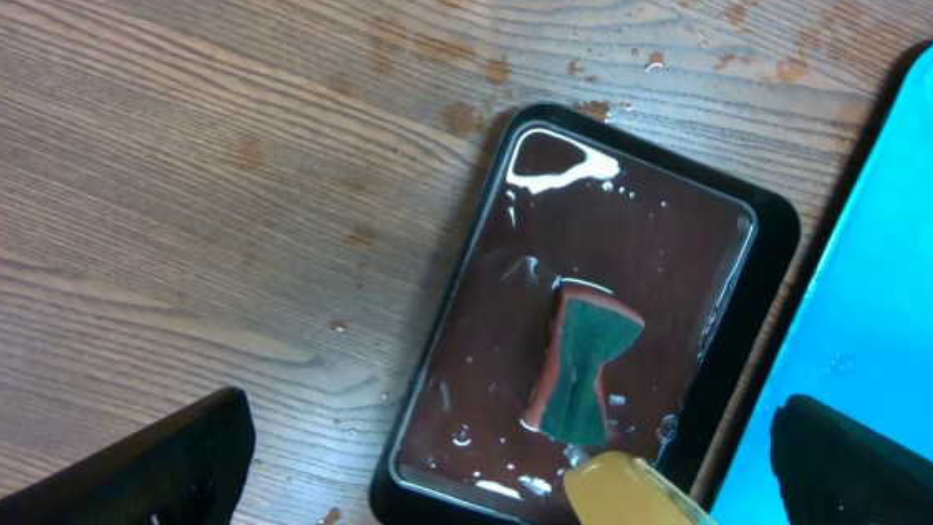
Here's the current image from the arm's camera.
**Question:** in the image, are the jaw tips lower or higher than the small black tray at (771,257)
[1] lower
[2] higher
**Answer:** [1]

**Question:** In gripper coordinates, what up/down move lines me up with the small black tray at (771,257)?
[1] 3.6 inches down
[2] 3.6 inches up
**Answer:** [1]

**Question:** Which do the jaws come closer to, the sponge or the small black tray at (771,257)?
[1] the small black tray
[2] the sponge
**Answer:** [2]

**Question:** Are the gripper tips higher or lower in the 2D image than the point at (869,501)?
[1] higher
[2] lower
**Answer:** [1]

